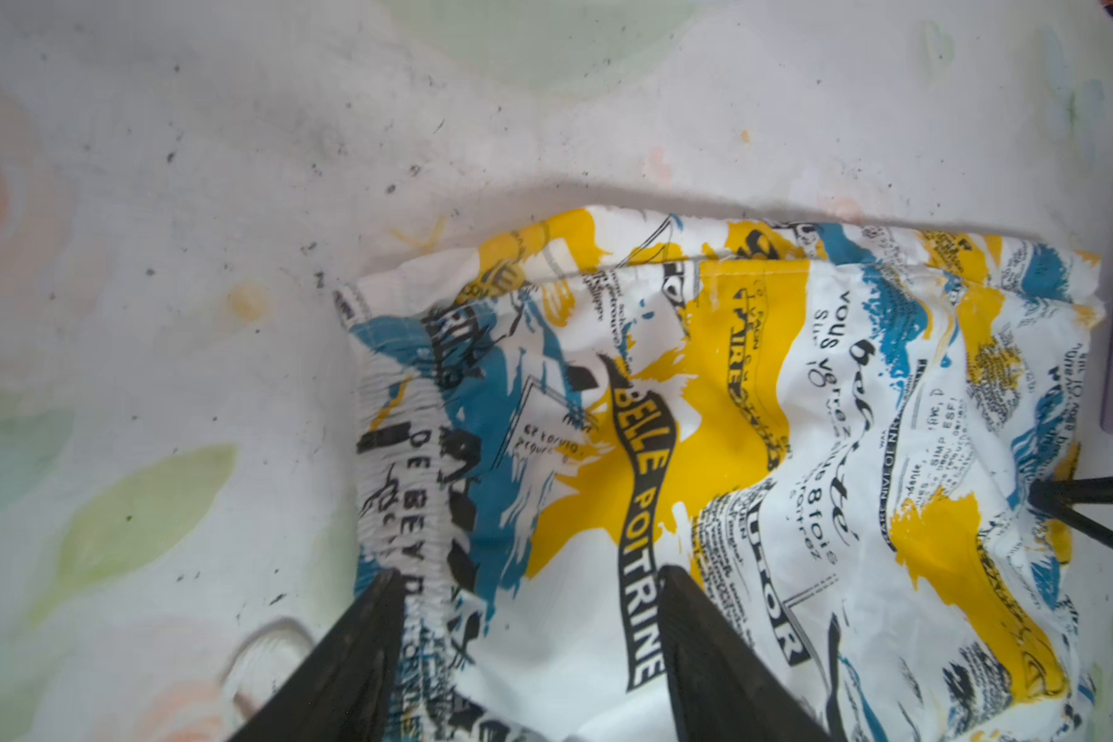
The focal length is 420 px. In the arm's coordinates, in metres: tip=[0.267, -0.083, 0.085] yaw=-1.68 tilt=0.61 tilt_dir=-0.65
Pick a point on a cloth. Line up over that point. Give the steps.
Cloth: at (757, 450)
Going straight down, the gripper lands at: (463, 504)
Error right in the picture ≈ 0.111 m
Error up in the picture ≈ 0.019 m
Picture right, in the arm's axes = (cos(yaw), sin(yaw)) = (cos(-1.68), sin(-1.68)) = (-0.109, -0.994)
Picture up, in the arm's axes = (-sin(yaw), cos(yaw)) = (0.994, -0.109)
Move = error right · picture right + error up · picture up = 0.111 · (-0.109, -0.994) + 0.019 · (0.994, -0.109) = (0.007, -0.112) m
New position = tip + move = (0.267, -0.083) + (0.007, -0.112) = (0.274, -0.195) m
Length of the move = √(0.007² + (-0.112)²) = 0.112 m
Lined up already (within 0.02 m)? 0.112 ≥ 0.02, so no
